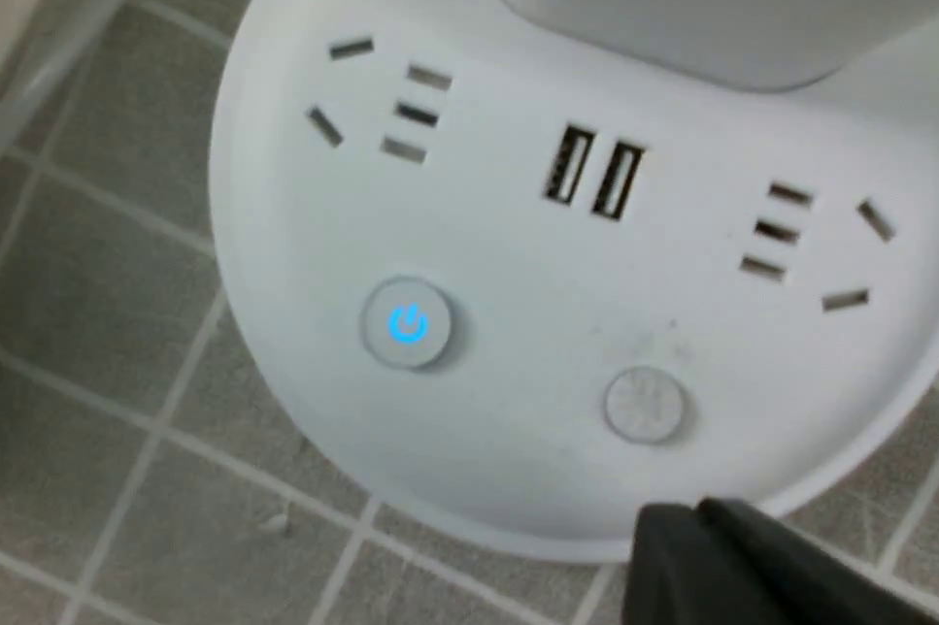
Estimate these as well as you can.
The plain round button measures 1.5 centimeters across.
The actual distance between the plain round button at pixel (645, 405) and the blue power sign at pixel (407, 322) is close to 4.2 centimeters.
